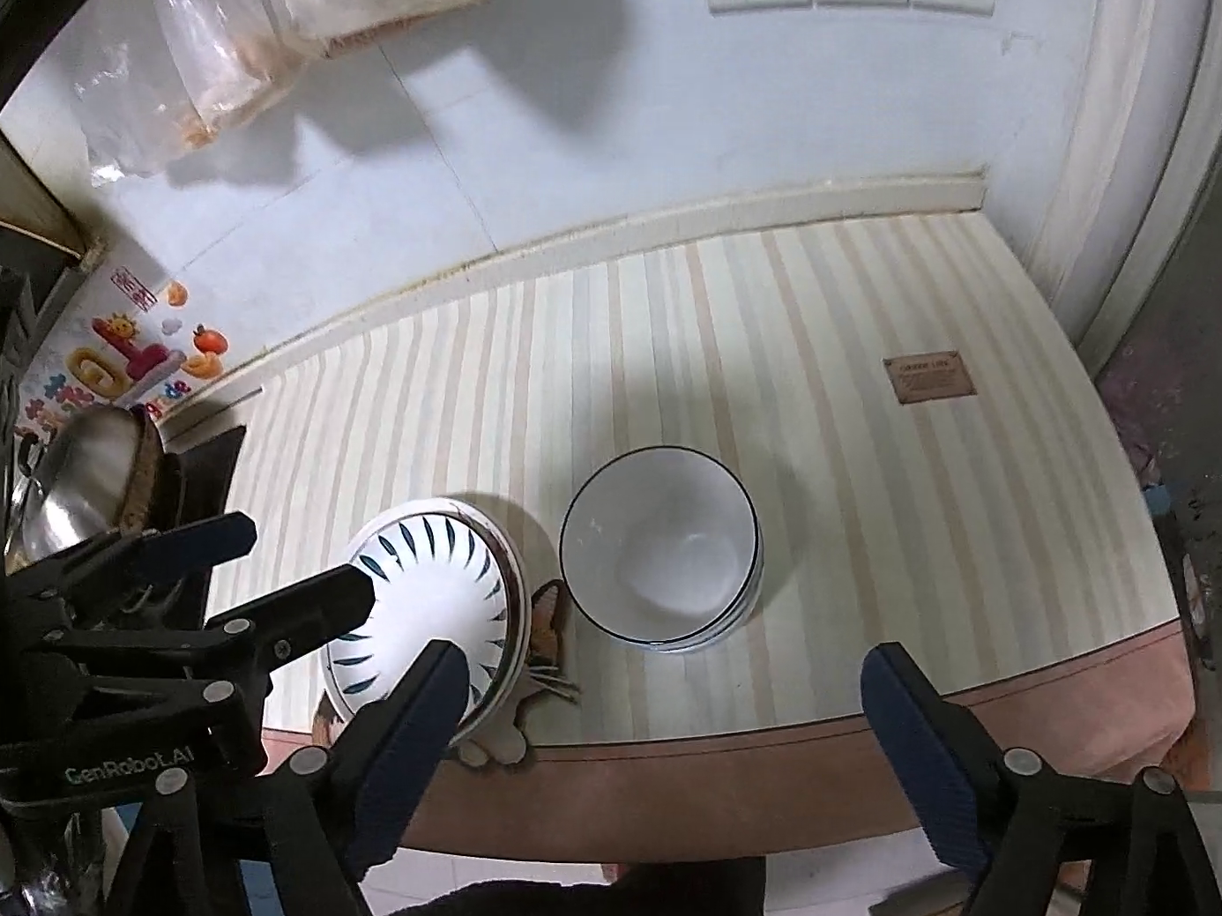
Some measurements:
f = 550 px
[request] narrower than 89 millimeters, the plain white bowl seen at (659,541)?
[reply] no
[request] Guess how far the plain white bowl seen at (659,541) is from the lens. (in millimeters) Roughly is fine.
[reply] 374 millimeters
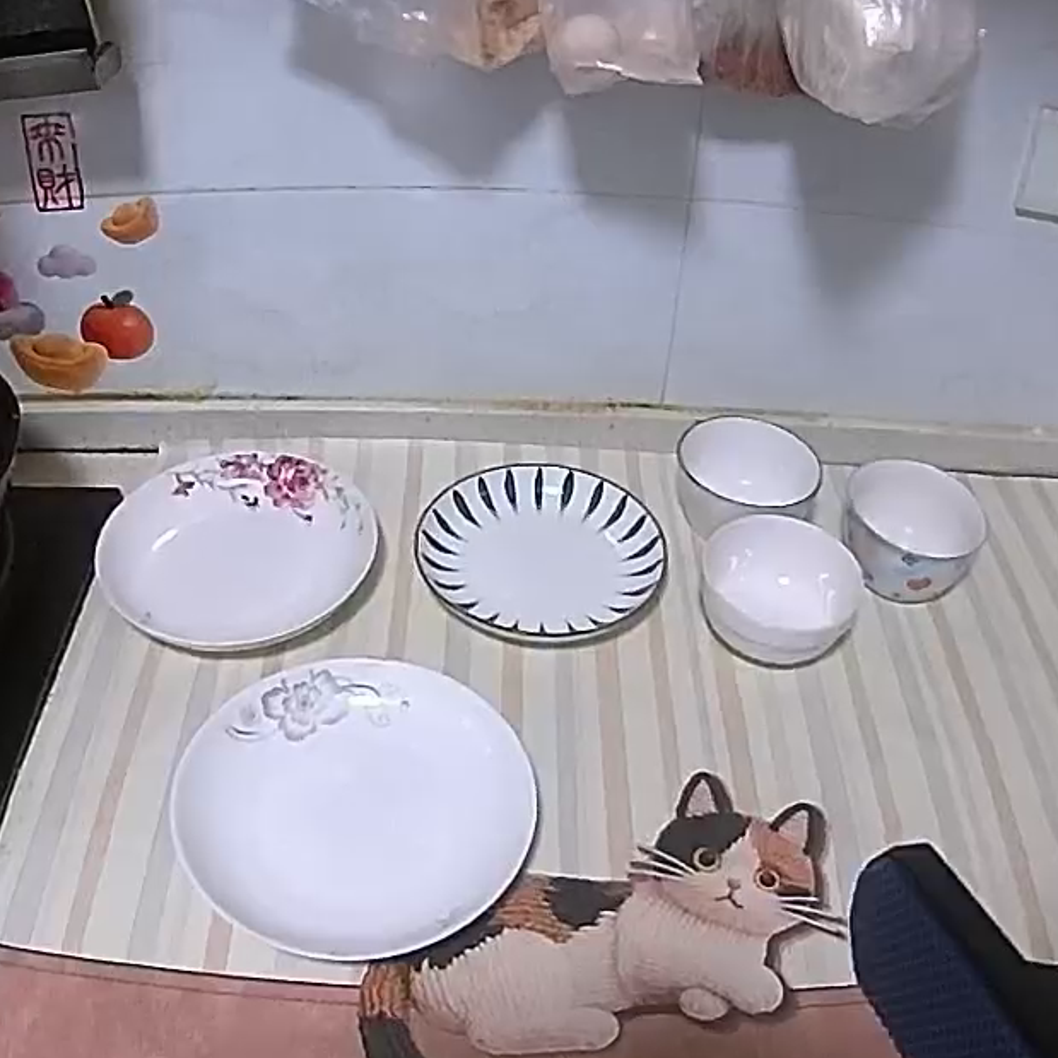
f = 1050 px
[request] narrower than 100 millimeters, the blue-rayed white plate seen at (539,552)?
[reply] no
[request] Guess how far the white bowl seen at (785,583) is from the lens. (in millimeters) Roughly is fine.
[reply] 716 millimeters
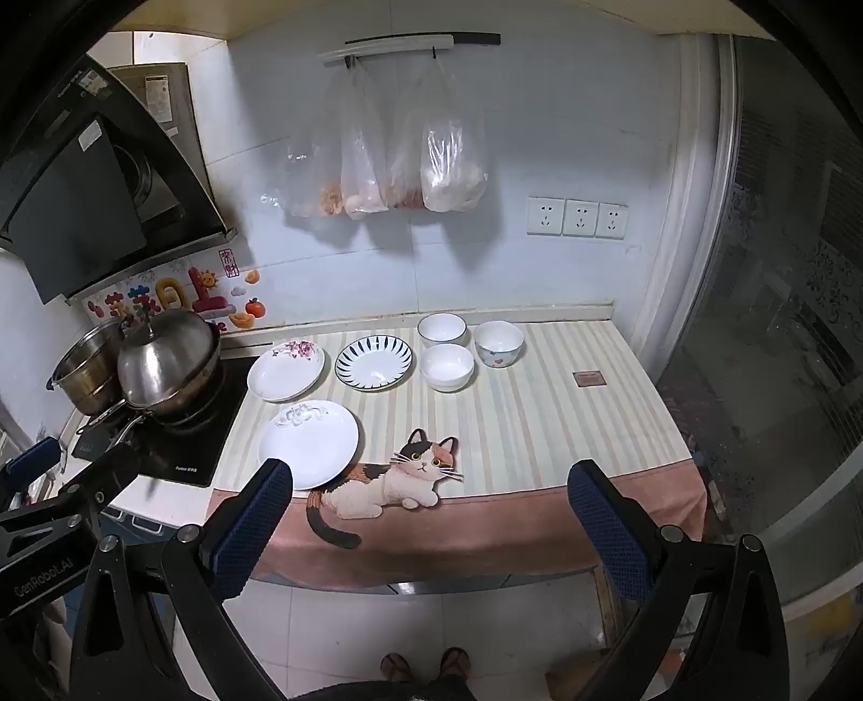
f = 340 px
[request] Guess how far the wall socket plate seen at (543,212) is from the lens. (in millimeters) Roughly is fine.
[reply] 665 millimeters
